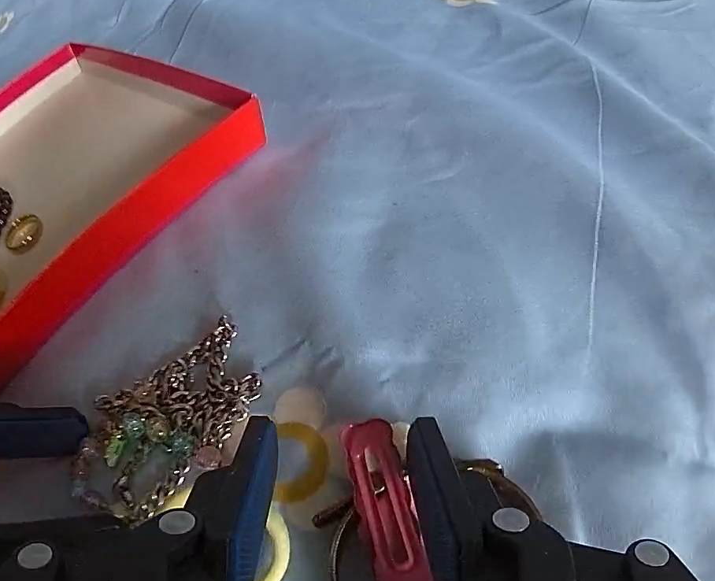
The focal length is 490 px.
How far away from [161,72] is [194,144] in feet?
0.304

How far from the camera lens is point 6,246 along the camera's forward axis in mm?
200

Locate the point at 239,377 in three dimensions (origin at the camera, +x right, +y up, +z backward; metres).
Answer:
(-0.038, -0.028, -0.153)

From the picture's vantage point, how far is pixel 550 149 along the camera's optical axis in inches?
7.11

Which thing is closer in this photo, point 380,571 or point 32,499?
point 380,571

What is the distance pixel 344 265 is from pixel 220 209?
65 millimetres

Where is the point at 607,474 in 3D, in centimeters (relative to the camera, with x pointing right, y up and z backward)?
(7.3, -5.2, -11.9)

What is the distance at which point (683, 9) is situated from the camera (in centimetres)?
24.4

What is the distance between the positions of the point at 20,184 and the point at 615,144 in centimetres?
31.3

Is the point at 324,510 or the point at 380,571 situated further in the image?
the point at 324,510

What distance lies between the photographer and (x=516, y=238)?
0.166m

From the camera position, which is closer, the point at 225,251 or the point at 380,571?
the point at 380,571

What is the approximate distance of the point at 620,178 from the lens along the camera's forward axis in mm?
172

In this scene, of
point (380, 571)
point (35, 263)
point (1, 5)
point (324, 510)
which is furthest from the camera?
point (1, 5)

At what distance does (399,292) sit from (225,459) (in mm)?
78

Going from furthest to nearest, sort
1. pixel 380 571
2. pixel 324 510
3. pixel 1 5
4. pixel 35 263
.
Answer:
1. pixel 1 5
2. pixel 35 263
3. pixel 324 510
4. pixel 380 571

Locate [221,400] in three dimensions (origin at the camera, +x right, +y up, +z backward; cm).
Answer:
(-4.3, -3.5, -14.8)

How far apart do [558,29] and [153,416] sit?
0.990 feet

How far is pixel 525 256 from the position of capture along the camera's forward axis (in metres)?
0.162

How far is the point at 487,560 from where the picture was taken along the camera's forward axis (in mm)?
72

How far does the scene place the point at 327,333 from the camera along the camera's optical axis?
15.8cm

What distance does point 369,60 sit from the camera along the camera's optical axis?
0.227m

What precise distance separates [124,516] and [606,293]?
0.560 feet
